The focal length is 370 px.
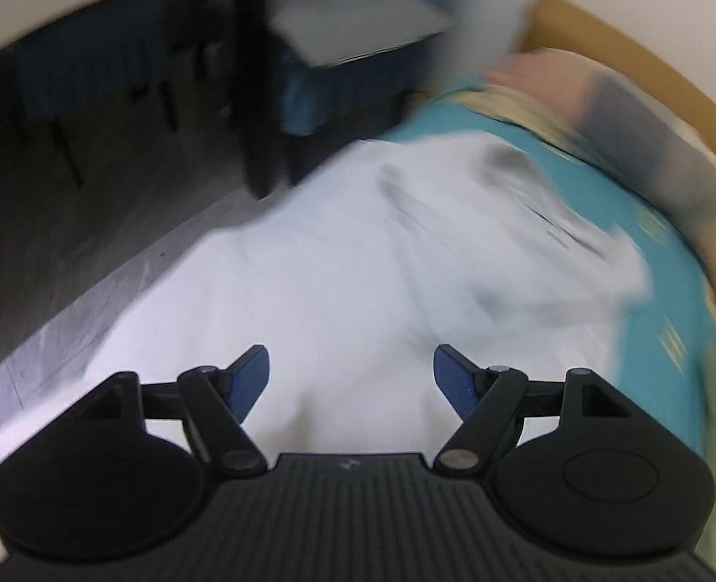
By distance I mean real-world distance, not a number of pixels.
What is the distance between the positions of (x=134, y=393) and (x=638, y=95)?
2.379 ft

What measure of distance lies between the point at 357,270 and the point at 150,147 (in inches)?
37.71

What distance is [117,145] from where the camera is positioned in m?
0.907

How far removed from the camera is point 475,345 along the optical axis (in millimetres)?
258

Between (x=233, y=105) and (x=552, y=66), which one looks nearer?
(x=552, y=66)

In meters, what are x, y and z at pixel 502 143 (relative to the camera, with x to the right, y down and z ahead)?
(0.159, -0.158, 0.362)

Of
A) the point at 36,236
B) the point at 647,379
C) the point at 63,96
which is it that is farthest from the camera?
the point at 36,236

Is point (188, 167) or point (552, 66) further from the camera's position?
point (188, 167)

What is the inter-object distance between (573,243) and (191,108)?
117.3 centimetres

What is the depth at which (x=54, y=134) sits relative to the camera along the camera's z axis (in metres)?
0.649

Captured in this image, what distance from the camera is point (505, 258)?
29.9cm

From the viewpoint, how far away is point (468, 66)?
90.6 cm

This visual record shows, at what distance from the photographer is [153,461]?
0.172 feet

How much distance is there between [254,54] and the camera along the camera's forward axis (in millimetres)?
561

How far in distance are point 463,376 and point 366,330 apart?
160mm

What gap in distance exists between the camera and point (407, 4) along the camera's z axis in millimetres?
643

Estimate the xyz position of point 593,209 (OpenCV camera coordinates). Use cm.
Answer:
(31.3, -10.3, 41.7)

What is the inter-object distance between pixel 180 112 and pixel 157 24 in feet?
1.272

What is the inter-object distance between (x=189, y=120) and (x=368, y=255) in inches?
39.63

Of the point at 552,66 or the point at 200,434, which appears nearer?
the point at 200,434

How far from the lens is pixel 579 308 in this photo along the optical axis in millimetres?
298

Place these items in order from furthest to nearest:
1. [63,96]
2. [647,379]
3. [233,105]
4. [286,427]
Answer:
[233,105]
[63,96]
[647,379]
[286,427]

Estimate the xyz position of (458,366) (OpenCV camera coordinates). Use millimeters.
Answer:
(32, 24, 116)
